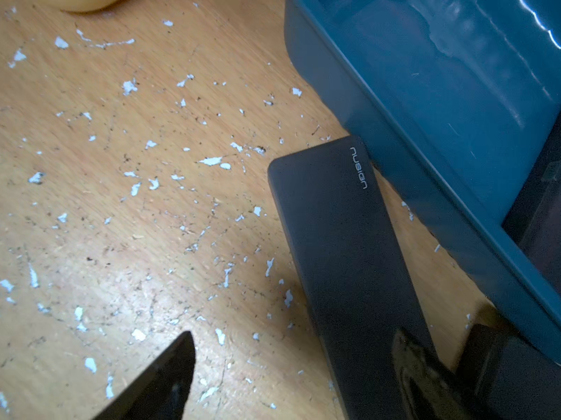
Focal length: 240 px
> Measure the straight-line distance from the black pencil case near (340, 254) to the blue box near (340, 102). Use millimeters.
97 millimeters
> Determine the distance from the surface at (465, 398) to the surface at (172, 72). Use millimeters.
217 millimeters
> How long would a straight line from the surface at (291, 267) to the surface at (508, 305) be? Use millimeters.
153 millimeters
> distance from the surface at (7, 236) to the surface at (525, 324)? Use millimeters.
342 millimeters
